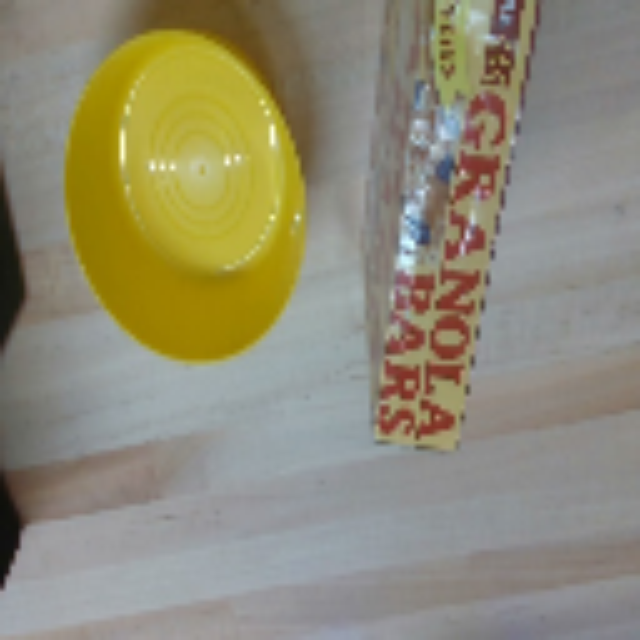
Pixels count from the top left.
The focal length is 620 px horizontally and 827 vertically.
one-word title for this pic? Tabletop
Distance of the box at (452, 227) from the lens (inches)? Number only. 8.3
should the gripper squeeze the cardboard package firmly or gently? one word Gently
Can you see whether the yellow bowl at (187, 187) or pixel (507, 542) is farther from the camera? pixel (507, 542)
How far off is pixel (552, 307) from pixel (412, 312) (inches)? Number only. 6.8
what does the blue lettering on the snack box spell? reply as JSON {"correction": "the large lettering is red, not blue", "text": "GRANOLA BARS"}
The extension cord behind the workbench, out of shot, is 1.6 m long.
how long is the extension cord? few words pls 1.6 m long
